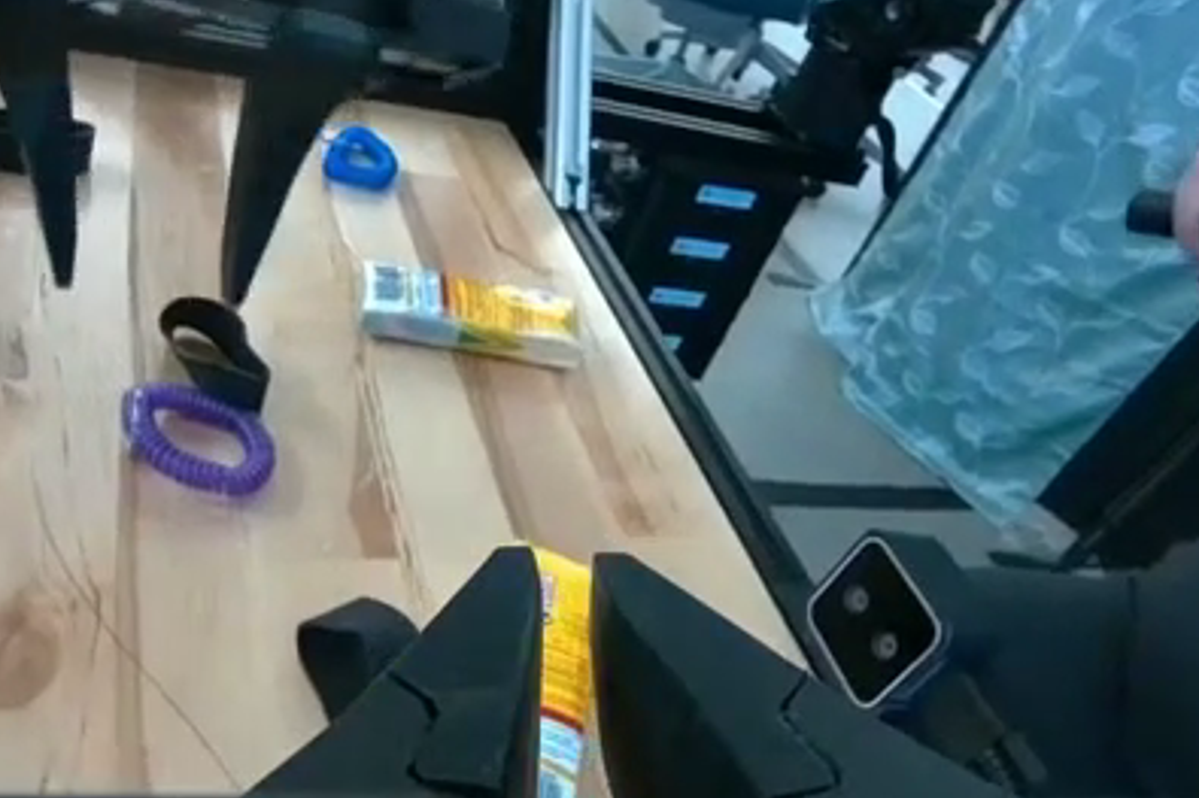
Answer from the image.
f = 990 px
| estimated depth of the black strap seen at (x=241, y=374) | 351 millimetres |
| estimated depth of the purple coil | 323 millimetres |
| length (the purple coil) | 57 millimetres |
